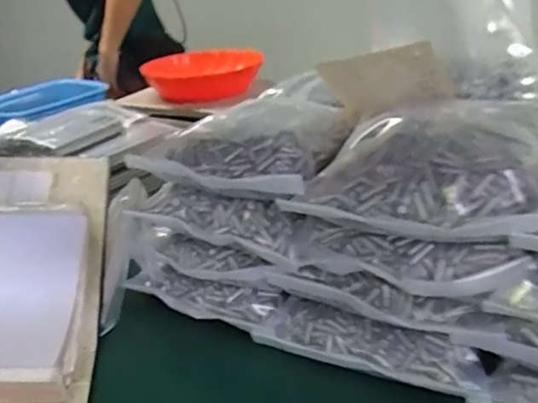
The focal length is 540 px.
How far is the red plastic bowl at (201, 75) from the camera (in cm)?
97.7
